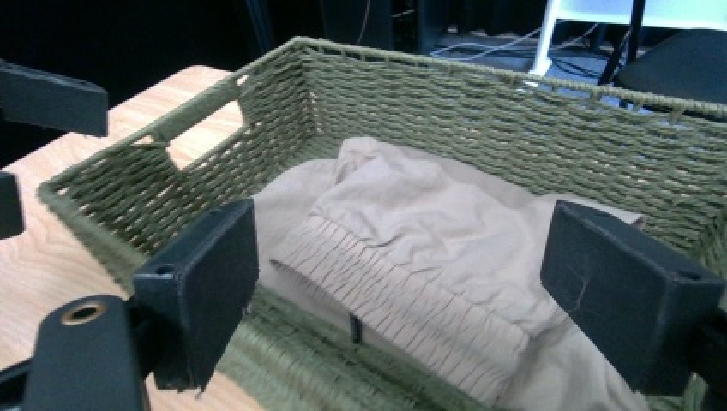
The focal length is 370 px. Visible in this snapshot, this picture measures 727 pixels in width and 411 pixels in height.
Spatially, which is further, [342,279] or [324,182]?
[324,182]

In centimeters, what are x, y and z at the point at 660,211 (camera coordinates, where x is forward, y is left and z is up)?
(27.8, -22.5, -0.5)

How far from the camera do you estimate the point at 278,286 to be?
0.985 feet

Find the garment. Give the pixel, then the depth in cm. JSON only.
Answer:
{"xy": [429, 223], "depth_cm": 29.5}

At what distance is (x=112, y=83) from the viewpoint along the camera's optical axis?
3.808 ft

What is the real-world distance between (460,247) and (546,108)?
0.123 metres

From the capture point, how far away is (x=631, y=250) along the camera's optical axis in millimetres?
67

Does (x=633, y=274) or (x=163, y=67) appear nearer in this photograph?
(x=633, y=274)

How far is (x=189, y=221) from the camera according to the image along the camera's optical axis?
332 mm

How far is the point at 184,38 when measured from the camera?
1.327 metres

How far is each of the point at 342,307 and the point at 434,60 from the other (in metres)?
0.209

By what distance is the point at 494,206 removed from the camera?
31.9 centimetres

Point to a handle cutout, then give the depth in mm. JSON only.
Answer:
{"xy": [201, 136], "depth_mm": 485}

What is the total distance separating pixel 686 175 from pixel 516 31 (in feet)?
6.561

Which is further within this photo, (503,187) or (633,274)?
(503,187)

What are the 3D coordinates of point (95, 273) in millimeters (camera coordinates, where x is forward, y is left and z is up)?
(338, 244, -62)

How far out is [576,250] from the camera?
8.1 cm

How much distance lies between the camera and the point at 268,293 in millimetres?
296

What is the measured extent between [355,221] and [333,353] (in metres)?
0.096
